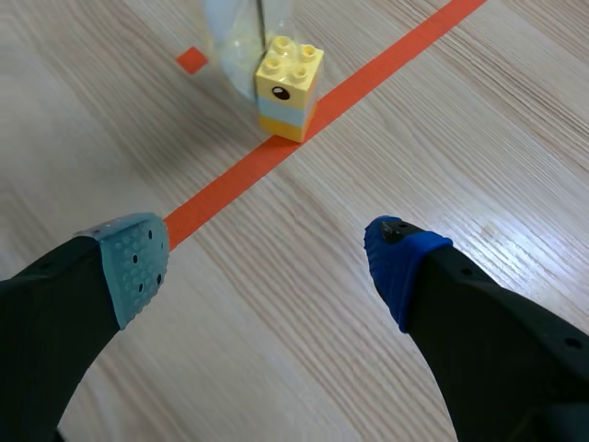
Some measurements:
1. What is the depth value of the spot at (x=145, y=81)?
271 millimetres
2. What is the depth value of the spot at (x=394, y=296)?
113 millimetres
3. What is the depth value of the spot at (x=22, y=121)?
256 millimetres
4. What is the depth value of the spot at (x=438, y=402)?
214 millimetres
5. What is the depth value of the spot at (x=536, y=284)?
239 millimetres
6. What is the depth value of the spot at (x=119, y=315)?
106 millimetres
